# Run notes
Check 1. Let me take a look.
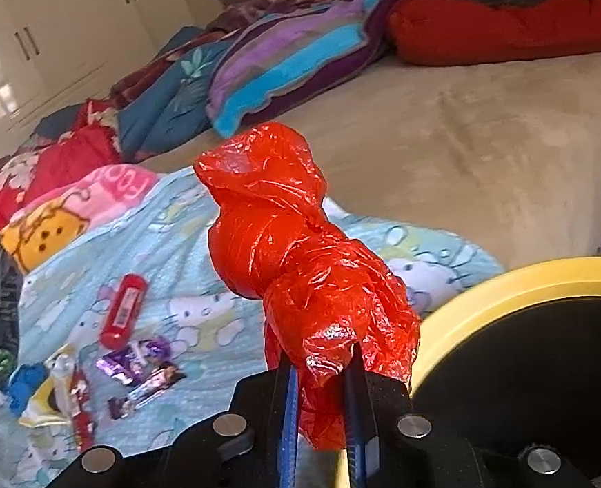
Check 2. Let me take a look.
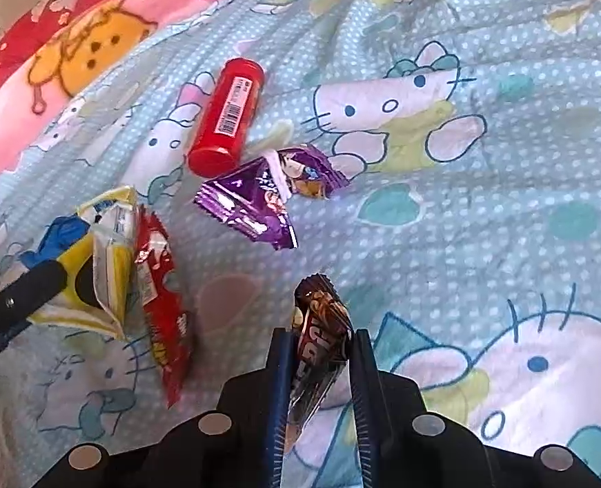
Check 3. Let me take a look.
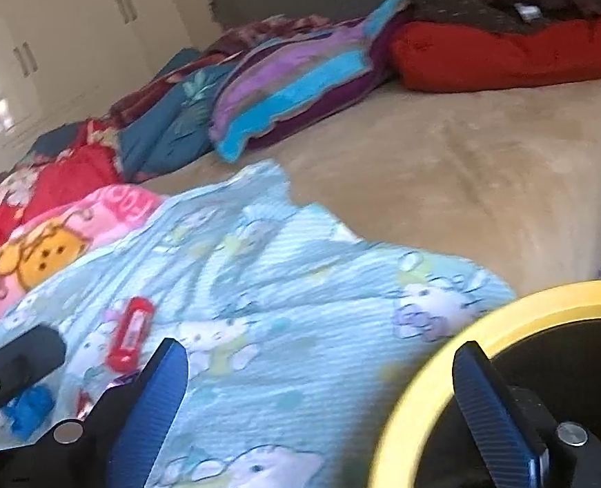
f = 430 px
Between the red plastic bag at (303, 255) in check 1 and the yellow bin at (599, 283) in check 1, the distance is 22 cm.
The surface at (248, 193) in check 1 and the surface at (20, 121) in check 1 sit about 292 cm from each other.
